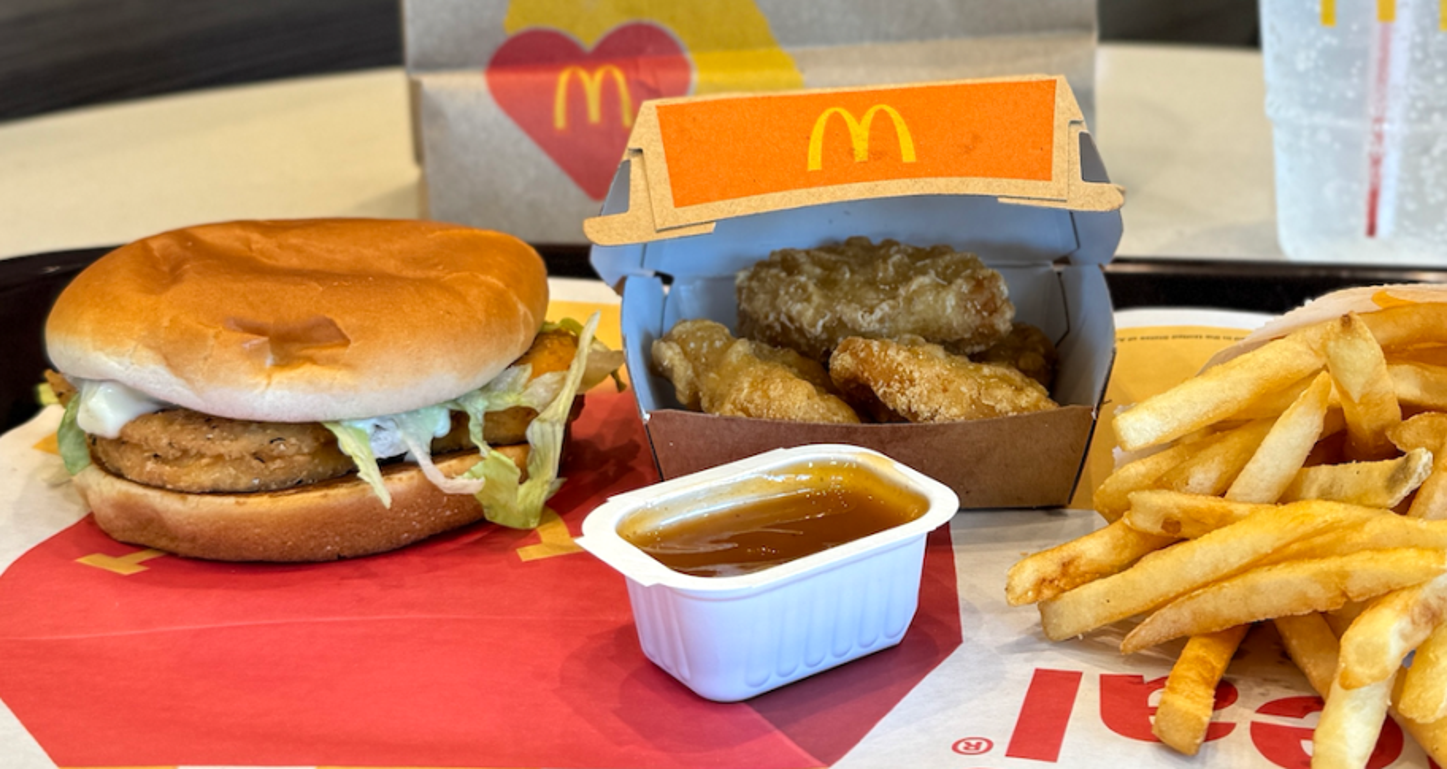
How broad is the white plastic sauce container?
~0.053 metres
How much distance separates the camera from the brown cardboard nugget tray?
~0.402 metres
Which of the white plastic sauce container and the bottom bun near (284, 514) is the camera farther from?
the bottom bun
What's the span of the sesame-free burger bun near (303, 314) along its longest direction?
~0.102 metres
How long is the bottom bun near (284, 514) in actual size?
~0.088 metres
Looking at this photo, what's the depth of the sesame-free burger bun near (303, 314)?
~0.386 metres
